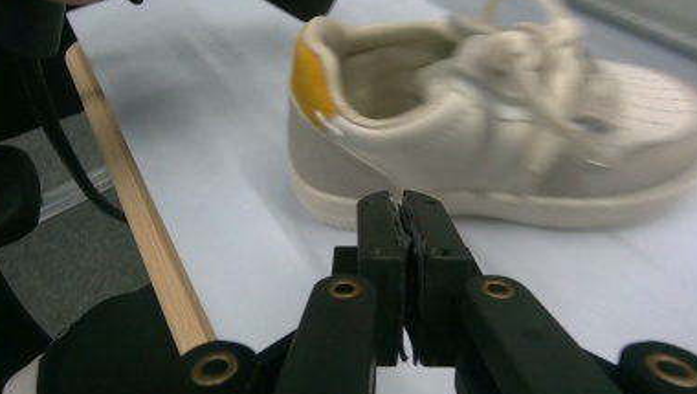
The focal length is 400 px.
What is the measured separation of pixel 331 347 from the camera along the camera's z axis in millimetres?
57

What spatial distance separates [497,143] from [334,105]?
51 mm

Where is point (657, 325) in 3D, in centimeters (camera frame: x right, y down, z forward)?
(10.5, 4.4, 13.1)

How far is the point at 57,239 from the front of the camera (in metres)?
1.123

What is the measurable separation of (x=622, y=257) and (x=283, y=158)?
5.95 inches

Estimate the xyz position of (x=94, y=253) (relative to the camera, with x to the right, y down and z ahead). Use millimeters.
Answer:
(-671, 150, 1070)

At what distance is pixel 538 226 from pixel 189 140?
0.175 m

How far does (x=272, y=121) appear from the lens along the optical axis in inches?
8.46

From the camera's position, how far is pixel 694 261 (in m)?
0.142

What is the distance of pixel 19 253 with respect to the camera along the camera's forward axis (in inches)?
43.86

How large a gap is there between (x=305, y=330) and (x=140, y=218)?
0.517 ft

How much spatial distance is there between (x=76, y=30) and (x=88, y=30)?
0.011 metres

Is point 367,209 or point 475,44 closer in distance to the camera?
point 367,209

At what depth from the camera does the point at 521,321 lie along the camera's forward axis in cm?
6.0

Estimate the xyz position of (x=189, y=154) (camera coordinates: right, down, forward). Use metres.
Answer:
(-0.081, -0.022, 0.208)

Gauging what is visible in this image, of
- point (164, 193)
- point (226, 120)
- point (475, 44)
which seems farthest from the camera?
point (226, 120)

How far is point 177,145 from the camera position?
212 mm

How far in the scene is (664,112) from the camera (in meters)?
0.135

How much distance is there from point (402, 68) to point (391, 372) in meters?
0.112

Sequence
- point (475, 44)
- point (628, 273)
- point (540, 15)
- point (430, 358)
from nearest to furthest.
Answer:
point (430, 358)
point (475, 44)
point (628, 273)
point (540, 15)

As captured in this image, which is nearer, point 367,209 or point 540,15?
point 367,209

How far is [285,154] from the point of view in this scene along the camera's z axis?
199mm

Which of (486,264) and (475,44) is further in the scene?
(486,264)
